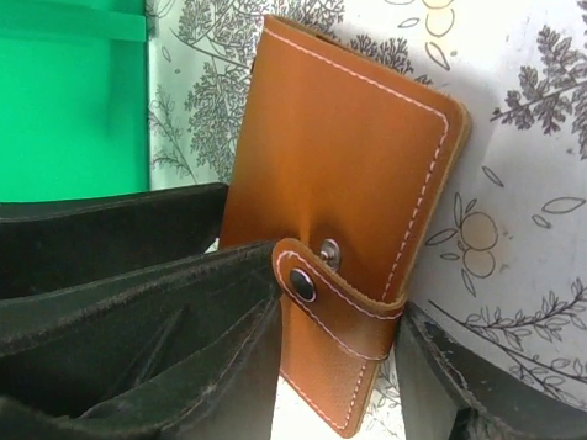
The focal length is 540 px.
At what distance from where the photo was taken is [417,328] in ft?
0.379

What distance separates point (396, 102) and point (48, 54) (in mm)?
152

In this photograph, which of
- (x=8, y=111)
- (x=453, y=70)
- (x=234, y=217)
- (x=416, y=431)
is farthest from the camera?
(x=8, y=111)

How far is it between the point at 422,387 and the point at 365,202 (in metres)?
0.051

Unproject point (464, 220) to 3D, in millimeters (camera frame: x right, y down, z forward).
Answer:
(43, 0, 131)

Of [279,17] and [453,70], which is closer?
[453,70]

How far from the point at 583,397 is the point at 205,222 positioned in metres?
0.131

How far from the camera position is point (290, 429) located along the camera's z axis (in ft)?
0.655

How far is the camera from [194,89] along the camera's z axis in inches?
8.55

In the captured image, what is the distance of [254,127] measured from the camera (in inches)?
6.48

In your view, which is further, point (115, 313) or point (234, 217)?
point (234, 217)

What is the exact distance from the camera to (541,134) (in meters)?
0.113

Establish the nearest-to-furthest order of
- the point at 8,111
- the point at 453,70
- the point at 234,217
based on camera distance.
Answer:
the point at 453,70
the point at 234,217
the point at 8,111

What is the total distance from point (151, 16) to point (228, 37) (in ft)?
0.189

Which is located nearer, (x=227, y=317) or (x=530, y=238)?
(x=530, y=238)

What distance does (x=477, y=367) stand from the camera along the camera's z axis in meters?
0.090

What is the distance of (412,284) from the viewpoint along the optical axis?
0.479 ft

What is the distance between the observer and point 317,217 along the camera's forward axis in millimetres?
149

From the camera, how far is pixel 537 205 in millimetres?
116

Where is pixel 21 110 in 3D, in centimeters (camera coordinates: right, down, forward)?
(-10.2, -4.1, 21.3)

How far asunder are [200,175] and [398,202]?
0.116m

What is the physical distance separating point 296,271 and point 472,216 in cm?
4.7

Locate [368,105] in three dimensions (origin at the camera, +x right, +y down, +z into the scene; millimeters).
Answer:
(18, -28, 129)
